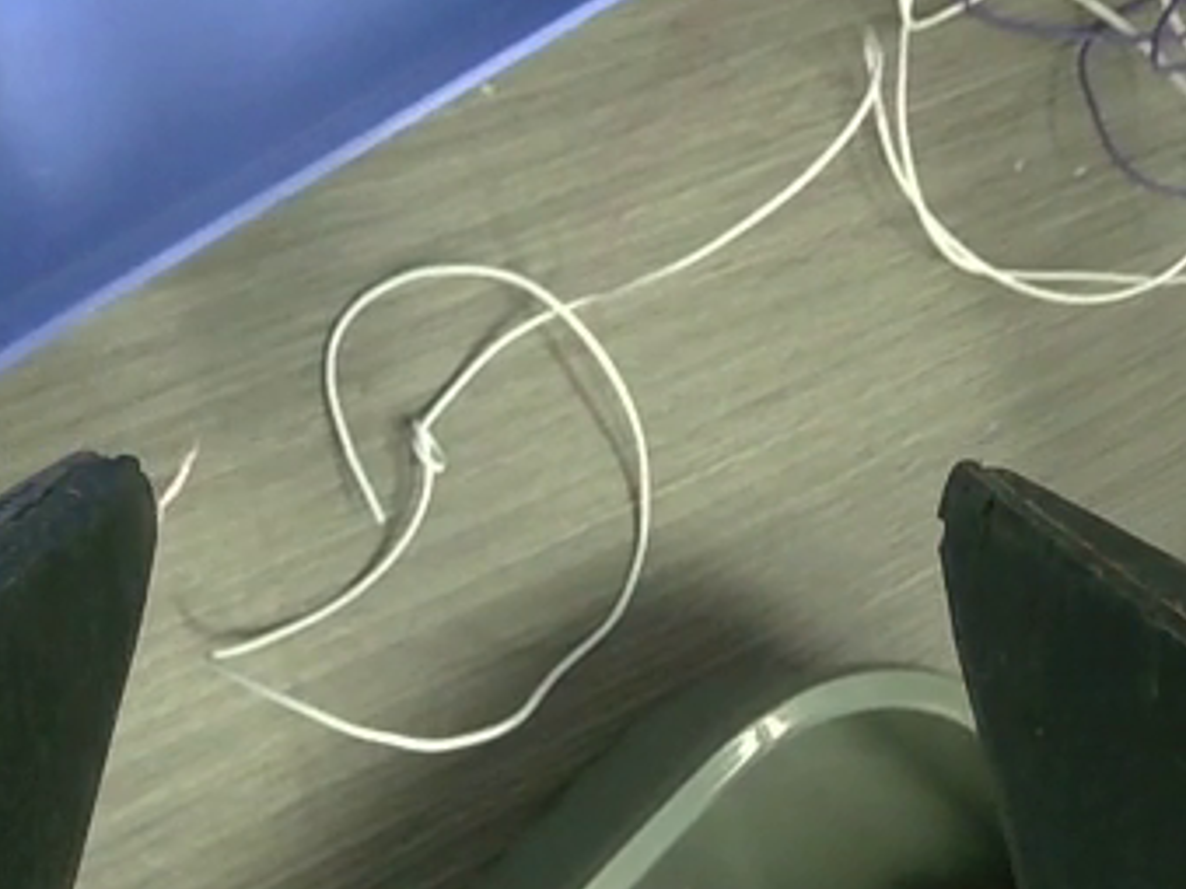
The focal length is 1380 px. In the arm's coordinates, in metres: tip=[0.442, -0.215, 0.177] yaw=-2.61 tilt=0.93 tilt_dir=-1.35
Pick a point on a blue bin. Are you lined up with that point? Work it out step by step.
Blue bin: at (29, 43)
Where the gripper would land, going straight down: (268, 389)
Error right in the image ~ -0.048 m
Error up in the image ~ 0.070 m
Image right, in the arm's axes = (cos(yaw), sin(yaw)) = (cos(-2.61), sin(-2.61)) = (-0.862, -0.507)
Image up, in the arm's axes = (-sin(yaw), cos(yaw)) = (0.507, -0.862)
Move = error right * image right + error up * image up = -0.048 * (-0.862, -0.507) + 0.070 * (0.507, -0.862) = (0.077, -0.036) m
Target = tip + move = (0.442, -0.215) + (0.077, -0.036) = (0.519, -0.251) m
Length of the move = sqrt(0.077**2 + (-0.036)**2) = 0.085 m
Lined up (within 0.02 m)? 0.085 >= 0.02, so no
